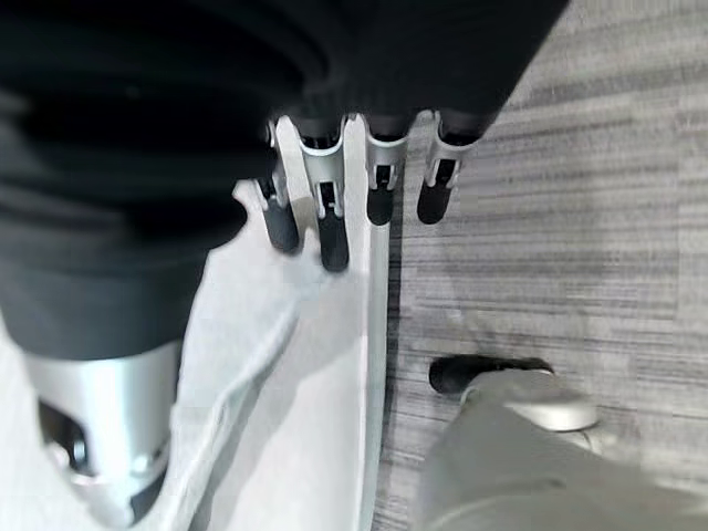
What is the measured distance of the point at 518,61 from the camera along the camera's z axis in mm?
72

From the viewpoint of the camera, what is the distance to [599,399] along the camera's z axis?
508 millimetres

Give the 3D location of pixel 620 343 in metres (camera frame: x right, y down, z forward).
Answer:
(0.404, 0.087, 0.500)

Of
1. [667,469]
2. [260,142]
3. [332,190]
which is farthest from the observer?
[667,469]

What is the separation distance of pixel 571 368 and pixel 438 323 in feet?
0.650

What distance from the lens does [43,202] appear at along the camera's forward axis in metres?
0.047

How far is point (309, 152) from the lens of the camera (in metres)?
0.139

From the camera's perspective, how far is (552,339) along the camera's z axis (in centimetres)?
52.8

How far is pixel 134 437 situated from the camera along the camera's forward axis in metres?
0.075

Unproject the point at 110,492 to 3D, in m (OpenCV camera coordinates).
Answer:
(-0.049, 0.046, 0.076)

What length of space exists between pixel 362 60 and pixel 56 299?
0.066 m

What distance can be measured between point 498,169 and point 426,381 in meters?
0.366

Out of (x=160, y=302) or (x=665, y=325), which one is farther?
(x=665, y=325)

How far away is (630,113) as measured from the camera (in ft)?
1.635

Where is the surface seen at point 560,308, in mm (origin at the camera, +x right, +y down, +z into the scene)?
(334, 38, 525)

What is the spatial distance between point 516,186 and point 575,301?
0.641 feet

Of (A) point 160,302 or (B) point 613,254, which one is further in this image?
(B) point 613,254

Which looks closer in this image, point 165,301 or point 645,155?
point 165,301

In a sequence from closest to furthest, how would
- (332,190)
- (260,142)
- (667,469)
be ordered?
(260,142), (332,190), (667,469)

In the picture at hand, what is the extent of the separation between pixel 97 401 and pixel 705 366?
674 millimetres

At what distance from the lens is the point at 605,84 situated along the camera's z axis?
0.511 meters

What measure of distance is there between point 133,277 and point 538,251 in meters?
0.590

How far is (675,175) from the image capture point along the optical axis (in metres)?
0.476
